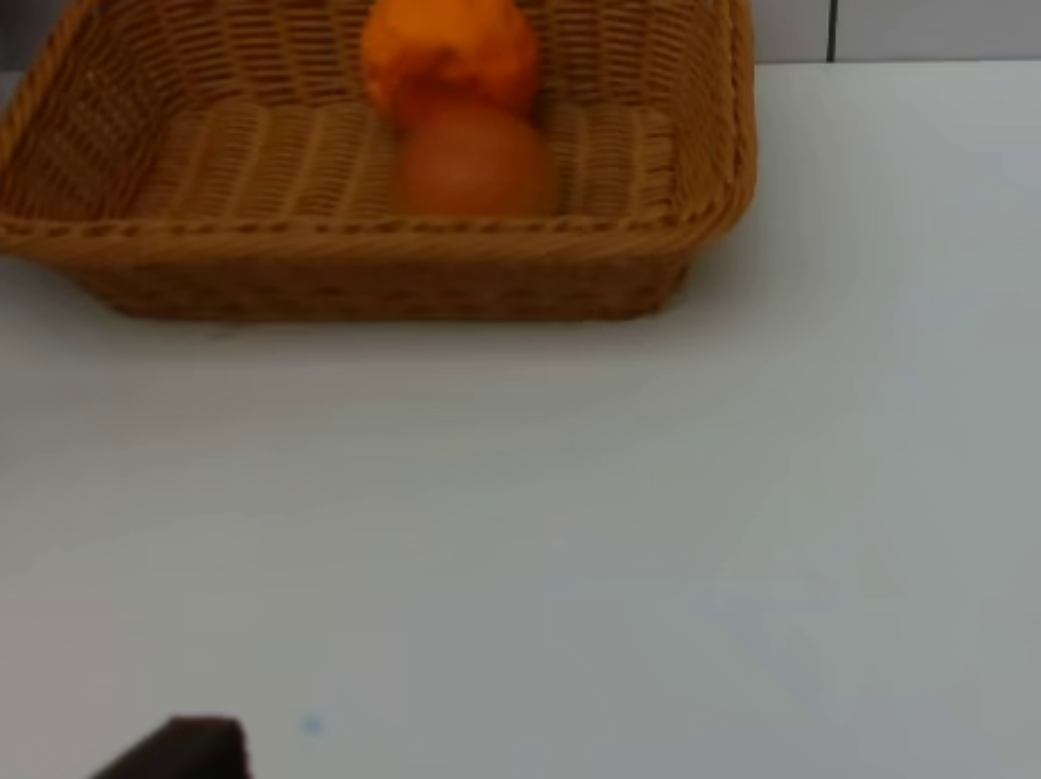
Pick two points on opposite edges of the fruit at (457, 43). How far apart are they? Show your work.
Actual size ≈ 7.3 cm
Endpoints: (361, 52), (534, 36)
Apparent size = sqrt((534 - 361)^2 + (52 - 36)^2) = 174 px
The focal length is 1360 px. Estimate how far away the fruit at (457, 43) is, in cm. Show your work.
Distance = focal length * actual size / apparent size = 1360 * 7.3 / 174 = 57.1 cm
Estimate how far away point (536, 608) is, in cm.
45.7
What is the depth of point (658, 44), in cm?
63.1
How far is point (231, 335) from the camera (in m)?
0.553
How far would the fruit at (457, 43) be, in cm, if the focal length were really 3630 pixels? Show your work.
Distance = focal length * actual size / apparent size = 3630 * 7.3 / 174 = 152.3 cm
